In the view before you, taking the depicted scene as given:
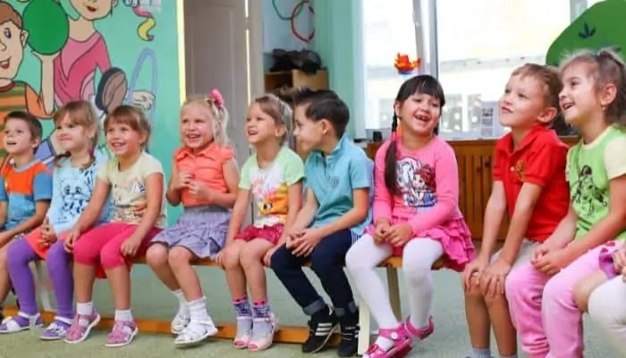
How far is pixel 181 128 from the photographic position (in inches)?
105

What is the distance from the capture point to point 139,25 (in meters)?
3.95

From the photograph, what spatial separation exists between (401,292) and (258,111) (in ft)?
3.68

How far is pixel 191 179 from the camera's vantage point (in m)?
2.59

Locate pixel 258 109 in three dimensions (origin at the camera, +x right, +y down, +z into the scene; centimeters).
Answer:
(-17, -22, 251)

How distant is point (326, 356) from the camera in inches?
88.4

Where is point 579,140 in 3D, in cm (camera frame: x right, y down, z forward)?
(61, -9, 181)

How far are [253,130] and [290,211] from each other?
0.95 ft

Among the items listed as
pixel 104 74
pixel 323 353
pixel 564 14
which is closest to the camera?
pixel 323 353

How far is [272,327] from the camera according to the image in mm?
2400

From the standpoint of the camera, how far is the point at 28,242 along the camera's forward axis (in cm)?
278

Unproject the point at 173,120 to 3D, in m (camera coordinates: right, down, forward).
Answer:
(-0.70, -0.29, 4.00)

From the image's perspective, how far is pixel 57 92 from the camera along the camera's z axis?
150 inches

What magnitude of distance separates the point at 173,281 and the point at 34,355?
0.47 m

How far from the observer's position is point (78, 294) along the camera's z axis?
2.60m

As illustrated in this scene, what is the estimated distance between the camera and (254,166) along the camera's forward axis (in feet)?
8.30

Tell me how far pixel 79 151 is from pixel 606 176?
6.10ft

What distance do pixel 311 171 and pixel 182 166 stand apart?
1.62ft

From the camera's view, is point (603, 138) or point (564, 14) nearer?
point (603, 138)

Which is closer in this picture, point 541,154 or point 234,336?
point 541,154

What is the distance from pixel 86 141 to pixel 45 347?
2.45 feet

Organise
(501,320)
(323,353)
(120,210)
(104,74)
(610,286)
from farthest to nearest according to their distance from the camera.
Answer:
(104,74)
(120,210)
(323,353)
(501,320)
(610,286)

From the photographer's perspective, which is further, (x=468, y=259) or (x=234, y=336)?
(x=234, y=336)
